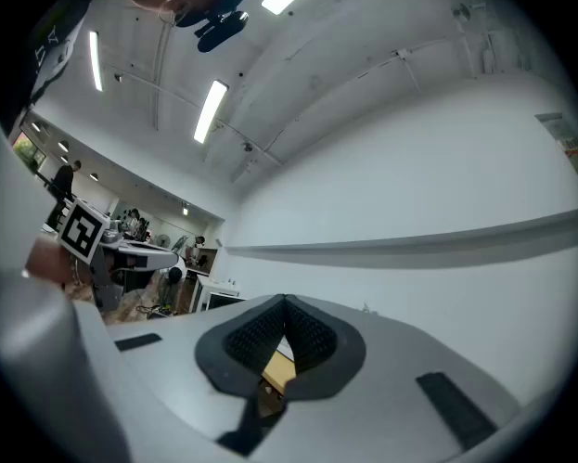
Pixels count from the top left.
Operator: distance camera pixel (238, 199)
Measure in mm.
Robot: 3495 millimetres
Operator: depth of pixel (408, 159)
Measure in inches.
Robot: 30.5 inches
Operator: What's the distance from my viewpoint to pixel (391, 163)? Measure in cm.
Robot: 87.6 centimetres
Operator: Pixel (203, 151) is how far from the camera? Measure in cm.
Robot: 277.5 centimetres
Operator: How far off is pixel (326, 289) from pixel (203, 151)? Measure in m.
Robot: 3.759 metres
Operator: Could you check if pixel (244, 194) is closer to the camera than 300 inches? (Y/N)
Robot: Y
